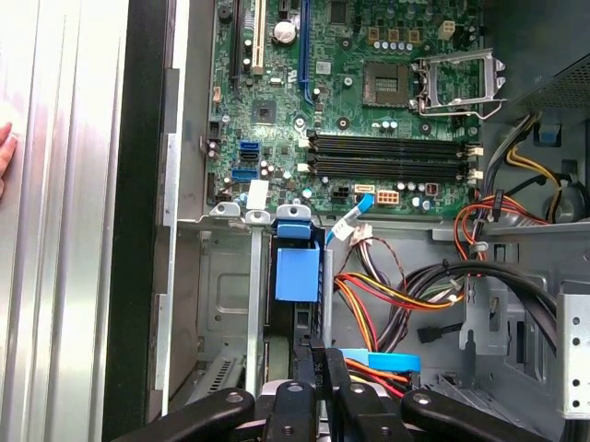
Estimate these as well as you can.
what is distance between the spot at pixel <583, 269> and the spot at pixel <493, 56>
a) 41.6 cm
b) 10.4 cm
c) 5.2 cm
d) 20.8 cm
d) 20.8 cm
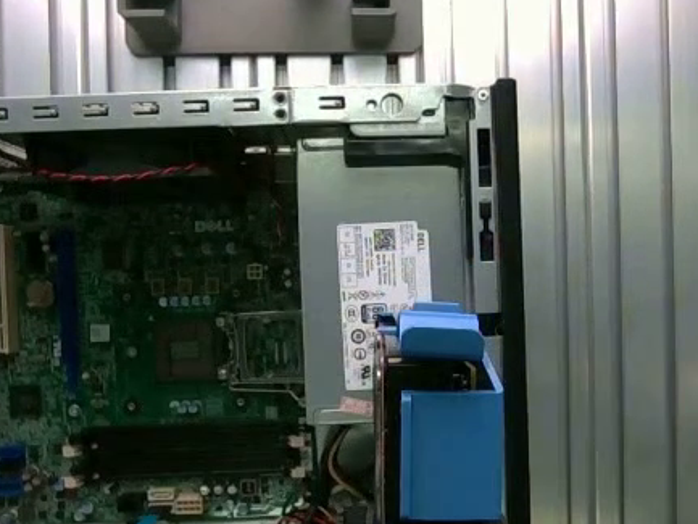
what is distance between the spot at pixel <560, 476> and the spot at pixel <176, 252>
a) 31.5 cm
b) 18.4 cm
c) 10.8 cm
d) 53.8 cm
a) 31.5 cm
